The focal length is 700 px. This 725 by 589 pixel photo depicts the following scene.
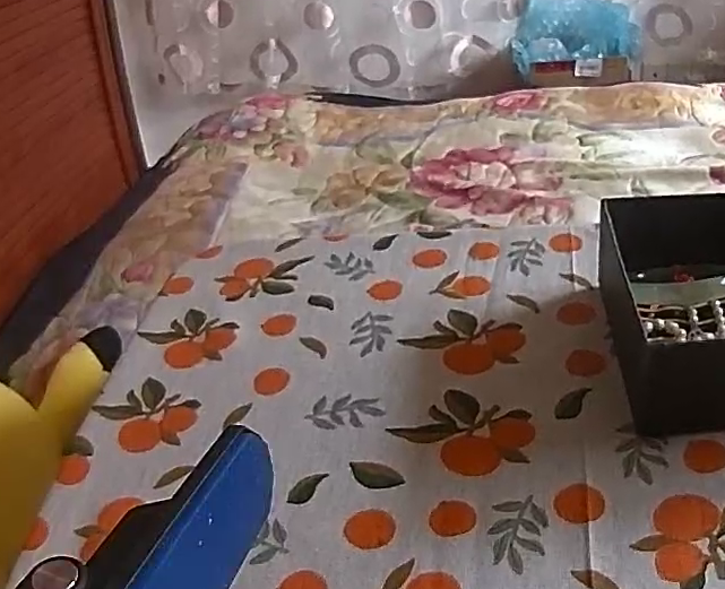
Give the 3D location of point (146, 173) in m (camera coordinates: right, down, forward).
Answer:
(-0.440, -0.226, 1.333)

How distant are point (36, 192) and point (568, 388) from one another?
0.973 m

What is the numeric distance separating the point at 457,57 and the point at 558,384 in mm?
1921

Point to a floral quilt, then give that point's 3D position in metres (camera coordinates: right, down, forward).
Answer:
(509,153), at (0.269, -0.262, 1.252)

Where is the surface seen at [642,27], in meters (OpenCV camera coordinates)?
(0.845, -0.834, 1.920)

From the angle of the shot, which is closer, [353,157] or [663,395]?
[663,395]

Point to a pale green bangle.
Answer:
(684, 283)

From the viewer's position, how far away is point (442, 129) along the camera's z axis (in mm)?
1366

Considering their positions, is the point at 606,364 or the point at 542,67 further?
the point at 542,67

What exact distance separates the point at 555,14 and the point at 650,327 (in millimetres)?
1902

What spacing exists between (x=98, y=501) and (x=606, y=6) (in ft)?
6.675

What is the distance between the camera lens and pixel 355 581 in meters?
0.261

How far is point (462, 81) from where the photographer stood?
209.5 cm

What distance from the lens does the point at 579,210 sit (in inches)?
40.33

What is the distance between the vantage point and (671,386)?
0.879ft

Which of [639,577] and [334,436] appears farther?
[334,436]

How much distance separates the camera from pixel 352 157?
4.329 ft

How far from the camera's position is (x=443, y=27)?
6.653ft

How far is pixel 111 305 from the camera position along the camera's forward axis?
85.0cm
